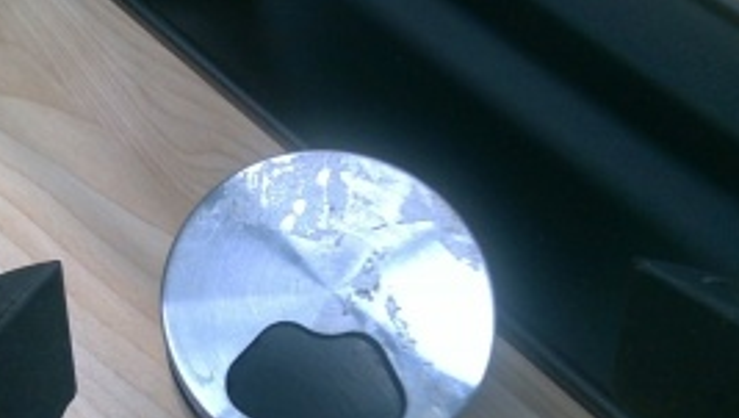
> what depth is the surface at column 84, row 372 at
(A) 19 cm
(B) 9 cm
(A) 19 cm
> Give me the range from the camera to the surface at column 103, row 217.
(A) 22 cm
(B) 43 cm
(A) 22 cm
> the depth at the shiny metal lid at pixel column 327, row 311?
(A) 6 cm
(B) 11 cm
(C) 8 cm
(B) 11 cm
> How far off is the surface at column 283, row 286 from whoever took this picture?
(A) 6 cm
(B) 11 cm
(B) 11 cm
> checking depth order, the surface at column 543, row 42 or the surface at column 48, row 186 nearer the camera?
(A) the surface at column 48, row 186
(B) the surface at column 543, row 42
(A) the surface at column 48, row 186
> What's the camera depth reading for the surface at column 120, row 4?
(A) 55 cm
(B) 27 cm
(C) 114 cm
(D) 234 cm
(B) 27 cm
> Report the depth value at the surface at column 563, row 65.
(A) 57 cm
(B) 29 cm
(B) 29 cm
